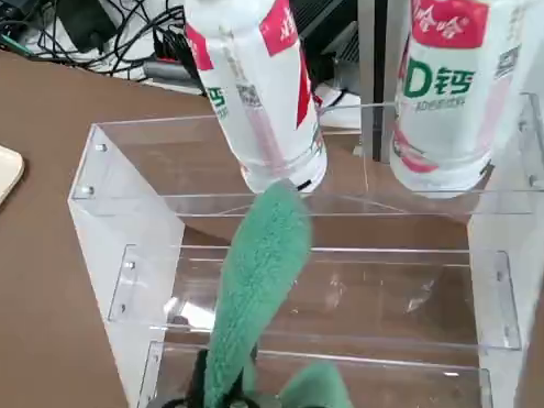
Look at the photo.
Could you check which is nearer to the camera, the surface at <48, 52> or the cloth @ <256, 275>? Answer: the cloth @ <256, 275>
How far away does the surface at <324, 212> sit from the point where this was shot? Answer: ~32.6 cm
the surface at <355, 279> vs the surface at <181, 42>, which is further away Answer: the surface at <181, 42>
